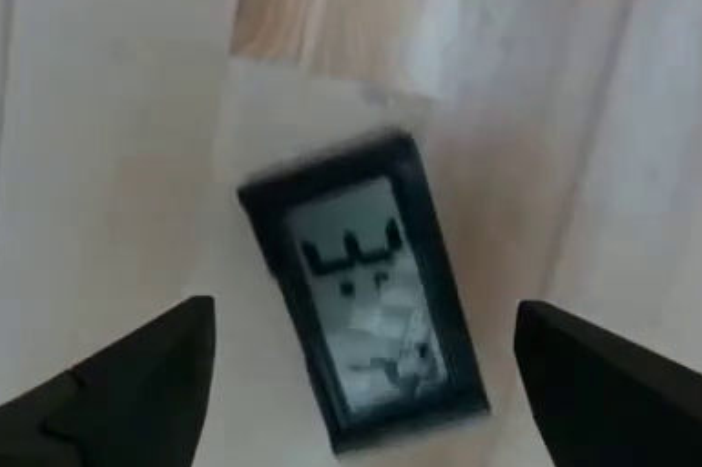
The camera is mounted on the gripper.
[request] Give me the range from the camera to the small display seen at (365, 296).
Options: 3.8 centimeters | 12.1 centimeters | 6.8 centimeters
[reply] 12.1 centimeters
